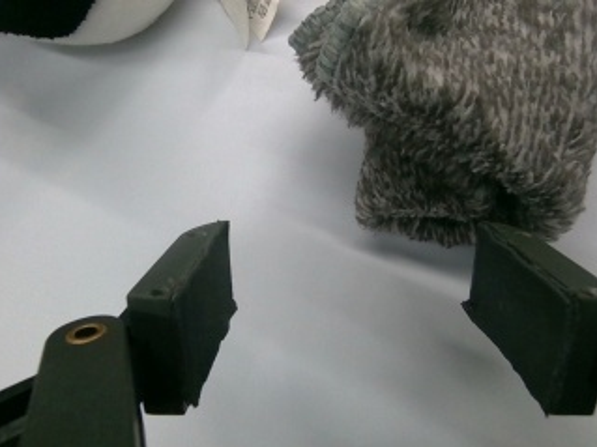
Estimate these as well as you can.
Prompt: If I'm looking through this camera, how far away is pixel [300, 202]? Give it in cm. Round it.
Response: 15 cm.

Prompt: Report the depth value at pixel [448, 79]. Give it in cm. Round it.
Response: 10 cm.

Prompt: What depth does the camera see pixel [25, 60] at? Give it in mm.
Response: 239 mm.

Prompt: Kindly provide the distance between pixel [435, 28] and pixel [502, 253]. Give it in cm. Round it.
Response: 6 cm.

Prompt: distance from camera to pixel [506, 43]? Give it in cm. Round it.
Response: 10 cm.

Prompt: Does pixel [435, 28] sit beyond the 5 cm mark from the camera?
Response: Yes.

